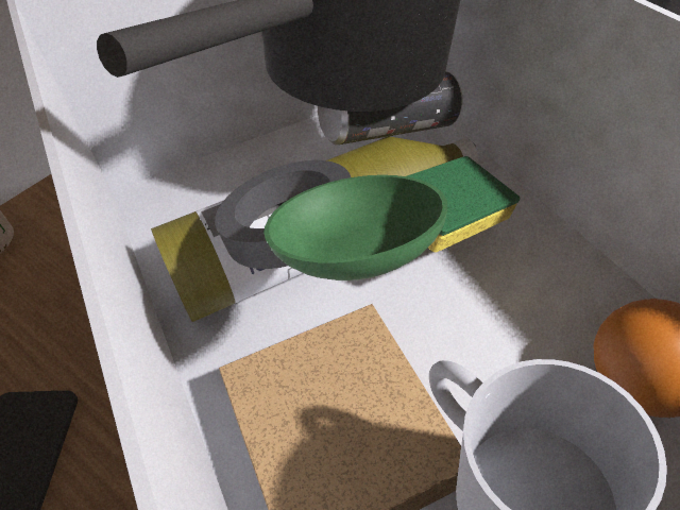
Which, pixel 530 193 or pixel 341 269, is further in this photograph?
pixel 530 193

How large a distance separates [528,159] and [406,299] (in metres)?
0.198

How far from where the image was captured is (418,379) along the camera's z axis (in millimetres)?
412

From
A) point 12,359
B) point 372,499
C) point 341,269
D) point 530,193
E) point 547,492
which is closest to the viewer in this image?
point 341,269

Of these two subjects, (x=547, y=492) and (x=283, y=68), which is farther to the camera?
(x=283, y=68)

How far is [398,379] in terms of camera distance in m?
0.413

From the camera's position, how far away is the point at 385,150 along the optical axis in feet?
1.664

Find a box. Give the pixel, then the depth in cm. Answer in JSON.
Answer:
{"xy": [341, 421], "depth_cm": 39.5}

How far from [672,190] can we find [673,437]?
0.595ft

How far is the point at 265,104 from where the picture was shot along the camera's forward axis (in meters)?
0.659

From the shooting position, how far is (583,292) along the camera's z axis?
0.493 meters

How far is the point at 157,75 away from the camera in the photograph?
0.577 m

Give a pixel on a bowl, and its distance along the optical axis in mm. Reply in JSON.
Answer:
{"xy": [357, 226], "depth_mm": 375}

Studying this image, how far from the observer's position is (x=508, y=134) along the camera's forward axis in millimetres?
579

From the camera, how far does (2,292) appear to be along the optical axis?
0.551m

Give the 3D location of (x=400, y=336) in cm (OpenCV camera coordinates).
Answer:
(5.1, 6.9, 47.8)

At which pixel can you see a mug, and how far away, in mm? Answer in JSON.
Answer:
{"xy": [550, 440], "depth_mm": 338}

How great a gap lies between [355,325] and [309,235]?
0.364 feet

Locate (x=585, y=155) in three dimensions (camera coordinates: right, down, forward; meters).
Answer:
(0.215, -0.087, 0.491)

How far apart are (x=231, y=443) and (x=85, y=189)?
0.700 feet
